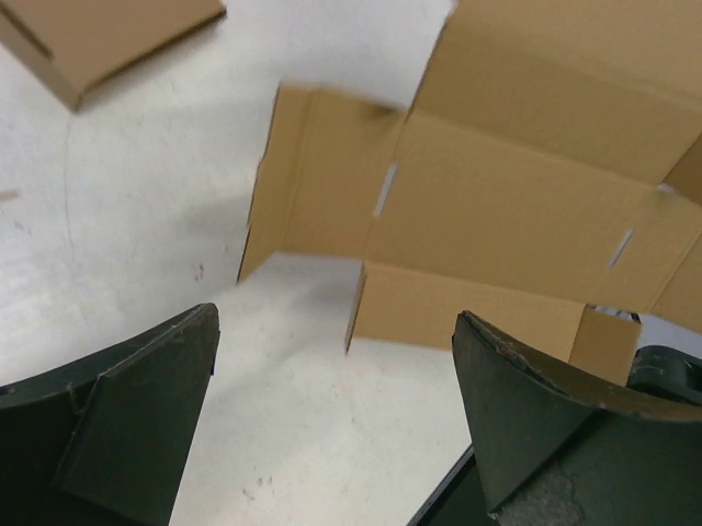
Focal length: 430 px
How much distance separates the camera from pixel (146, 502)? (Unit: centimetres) It's about 9.9 cm away.
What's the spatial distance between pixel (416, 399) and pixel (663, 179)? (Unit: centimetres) The distance is about 25.7 cm.
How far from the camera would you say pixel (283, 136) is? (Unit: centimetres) About 18.4 cm.
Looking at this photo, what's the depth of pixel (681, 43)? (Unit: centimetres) Approximately 22.8 cm.
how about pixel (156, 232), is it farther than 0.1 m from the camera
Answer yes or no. Yes.
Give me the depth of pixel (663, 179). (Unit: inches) 10.5 in or so.
